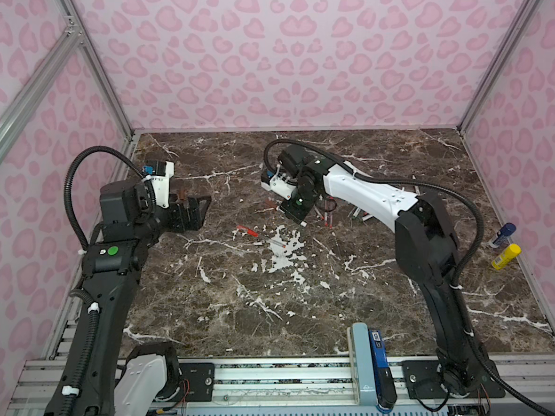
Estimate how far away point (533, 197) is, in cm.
95.7
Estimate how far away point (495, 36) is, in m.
1.008
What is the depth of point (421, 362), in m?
0.770
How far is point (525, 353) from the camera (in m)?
0.790
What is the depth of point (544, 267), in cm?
91.9
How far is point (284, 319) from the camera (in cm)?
83.5
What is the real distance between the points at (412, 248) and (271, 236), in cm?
48.7
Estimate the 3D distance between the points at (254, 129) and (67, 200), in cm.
77.1
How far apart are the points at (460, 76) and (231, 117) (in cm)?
76.0
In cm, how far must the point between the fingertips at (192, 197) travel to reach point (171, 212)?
10.4
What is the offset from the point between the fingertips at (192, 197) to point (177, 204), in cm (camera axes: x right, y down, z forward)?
-0.1, 0.1, -11.2
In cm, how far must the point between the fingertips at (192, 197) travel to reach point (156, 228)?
14.4
